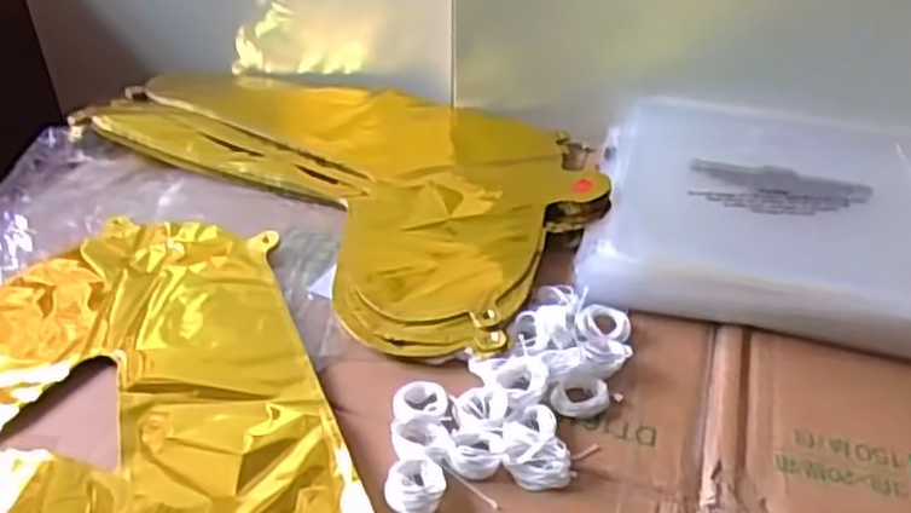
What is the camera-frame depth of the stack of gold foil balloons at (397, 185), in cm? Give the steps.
Opposite edges: (149, 80), (502, 349)
Actual size across the view ≈ 32.5 cm
Size in pixels = √((502 − 149)² + (349 − 80)²) = 444 px
Focal length ≈ 860 px
Distance from the camera = focal length × actual size / size in pixels = 860 × 32.5 / 444 = 63.0 cm
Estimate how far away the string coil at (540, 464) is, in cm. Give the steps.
Opposite edges: (502, 464), (571, 464)
Actual size across the view ≈ 3.3 cm
Size in pixels = 571 − 502 = 69 px
Distance from the camera = focal length × actual size / size in pixels = 860 × 3.3 / 69 = 41.1 cm
